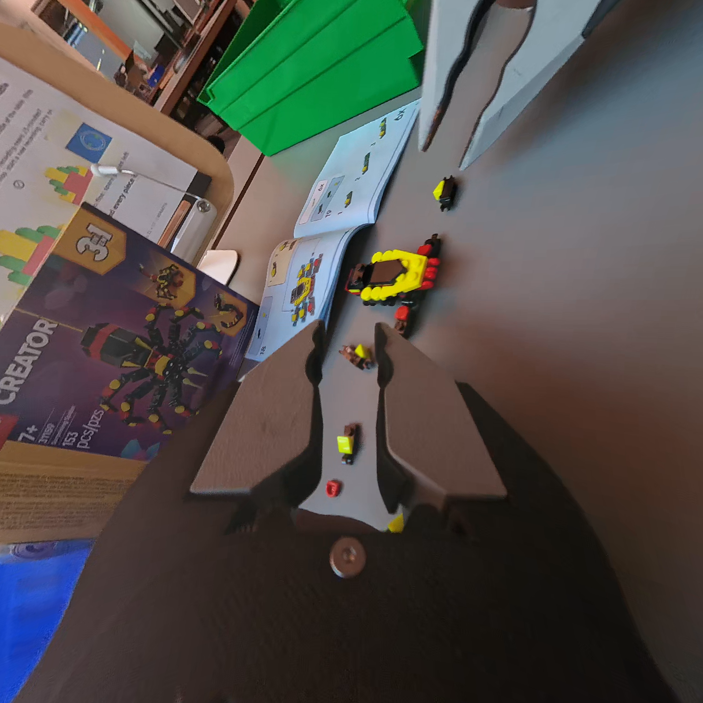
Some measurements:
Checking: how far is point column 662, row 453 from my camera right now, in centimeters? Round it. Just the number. 10
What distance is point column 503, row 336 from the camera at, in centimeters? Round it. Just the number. 14
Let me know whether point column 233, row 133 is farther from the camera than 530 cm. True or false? false
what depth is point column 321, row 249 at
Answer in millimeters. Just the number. 229
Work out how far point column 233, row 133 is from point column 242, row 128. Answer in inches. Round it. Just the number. 122
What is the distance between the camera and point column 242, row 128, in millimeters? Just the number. 400
